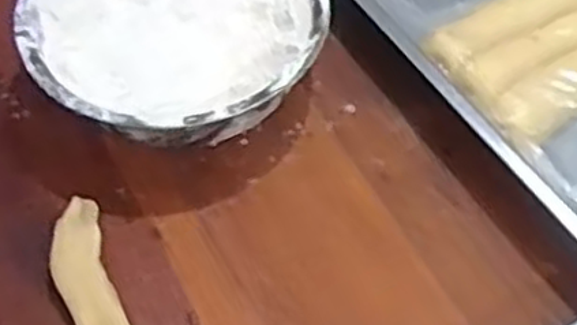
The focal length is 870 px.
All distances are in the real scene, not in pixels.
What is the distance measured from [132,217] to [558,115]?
0.334m

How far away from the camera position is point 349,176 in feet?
2.226

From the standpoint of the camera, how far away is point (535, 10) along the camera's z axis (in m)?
0.736

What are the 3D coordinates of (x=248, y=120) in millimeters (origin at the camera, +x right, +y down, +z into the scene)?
(-29, -32, 677)

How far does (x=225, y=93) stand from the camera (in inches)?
26.07

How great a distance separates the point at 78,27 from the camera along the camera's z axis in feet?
2.287

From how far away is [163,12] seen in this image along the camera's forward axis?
71.8 cm

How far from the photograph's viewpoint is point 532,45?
71.2cm

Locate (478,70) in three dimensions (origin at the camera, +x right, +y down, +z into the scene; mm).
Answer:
(152, -74, 690)

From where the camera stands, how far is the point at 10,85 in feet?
2.453

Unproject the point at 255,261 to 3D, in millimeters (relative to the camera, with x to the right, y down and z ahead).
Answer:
(-22, 70, 636)

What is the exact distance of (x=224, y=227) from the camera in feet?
2.156

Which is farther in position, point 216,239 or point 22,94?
point 22,94

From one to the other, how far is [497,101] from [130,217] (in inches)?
11.48

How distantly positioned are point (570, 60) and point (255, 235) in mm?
297

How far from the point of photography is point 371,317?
605mm

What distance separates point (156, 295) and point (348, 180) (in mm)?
163

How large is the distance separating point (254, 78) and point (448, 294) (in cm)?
21.5

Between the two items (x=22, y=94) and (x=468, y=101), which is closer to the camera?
(x=468, y=101)

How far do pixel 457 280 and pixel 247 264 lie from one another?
0.496 ft

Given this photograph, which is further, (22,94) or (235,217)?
(22,94)
